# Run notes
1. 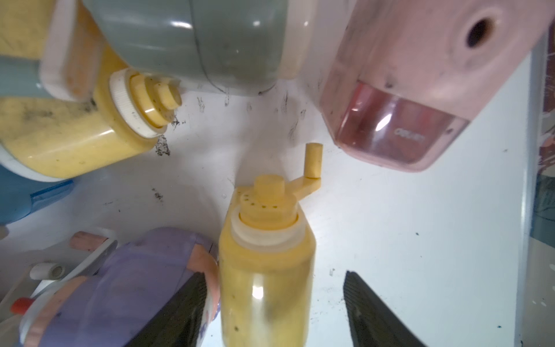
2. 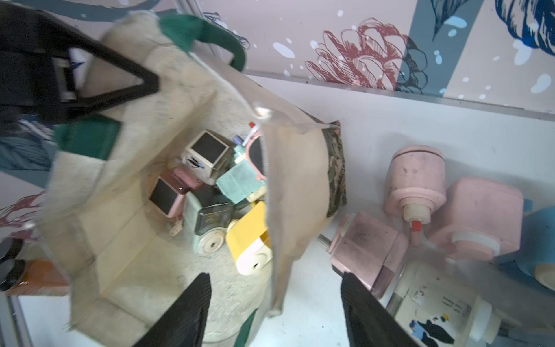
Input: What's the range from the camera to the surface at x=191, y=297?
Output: Approximately 3.0 inches
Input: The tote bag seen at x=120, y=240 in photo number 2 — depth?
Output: Approximately 10.4 inches
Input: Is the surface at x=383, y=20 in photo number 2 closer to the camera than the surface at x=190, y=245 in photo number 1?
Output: Nope
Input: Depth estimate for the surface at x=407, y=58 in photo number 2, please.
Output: Approximately 14.9 inches
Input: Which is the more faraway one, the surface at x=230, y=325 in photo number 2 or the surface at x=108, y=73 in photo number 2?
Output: The surface at x=230, y=325 in photo number 2
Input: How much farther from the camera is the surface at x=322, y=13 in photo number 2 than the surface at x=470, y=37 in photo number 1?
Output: 13.1 inches
